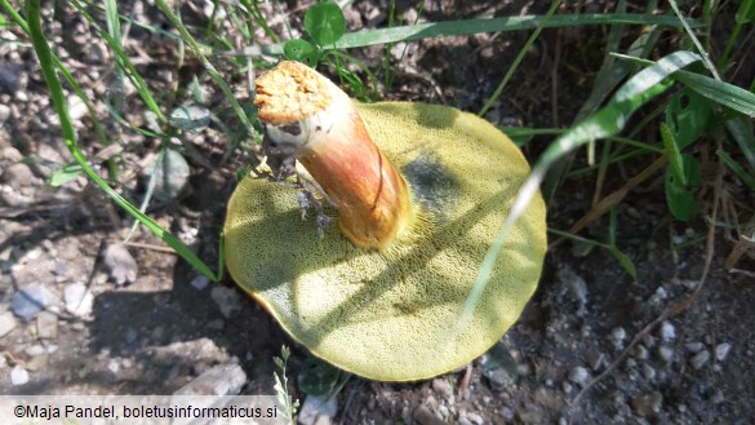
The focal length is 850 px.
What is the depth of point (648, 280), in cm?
23.7
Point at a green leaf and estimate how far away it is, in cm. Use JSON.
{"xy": [682, 190], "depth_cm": 22.7}
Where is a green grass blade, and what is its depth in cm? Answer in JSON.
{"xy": [476, 29], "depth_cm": 22.6}
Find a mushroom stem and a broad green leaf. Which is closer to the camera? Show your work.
Mushroom stem: pixel (336, 153), depth: about 18.1 cm
Broad green leaf: pixel (687, 116), depth: about 21.7 cm
Depths: 18.1 < 21.7
Closer: mushroom stem
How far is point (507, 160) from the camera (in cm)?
21.7
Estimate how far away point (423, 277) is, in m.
0.211
